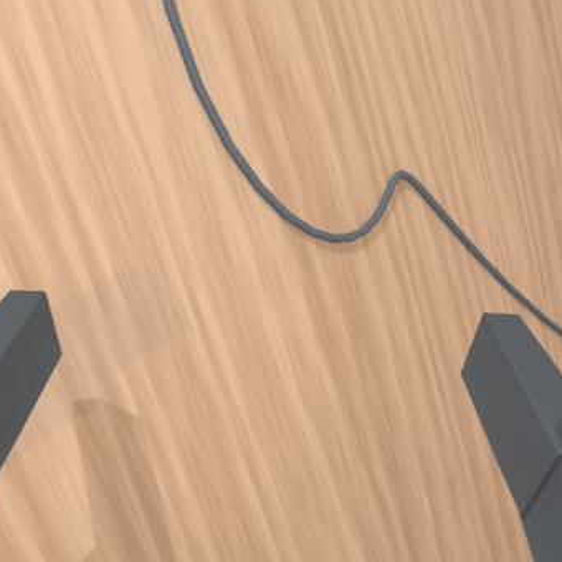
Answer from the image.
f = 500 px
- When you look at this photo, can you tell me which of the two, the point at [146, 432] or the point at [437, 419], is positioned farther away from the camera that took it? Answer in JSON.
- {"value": "point at [437, 419]"}
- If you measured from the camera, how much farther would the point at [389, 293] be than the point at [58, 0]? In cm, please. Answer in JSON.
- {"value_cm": 7.8}
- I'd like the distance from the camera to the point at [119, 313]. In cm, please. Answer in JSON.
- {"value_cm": 15.8}
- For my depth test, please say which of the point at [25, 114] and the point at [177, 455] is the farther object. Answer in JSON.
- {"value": "point at [177, 455]"}
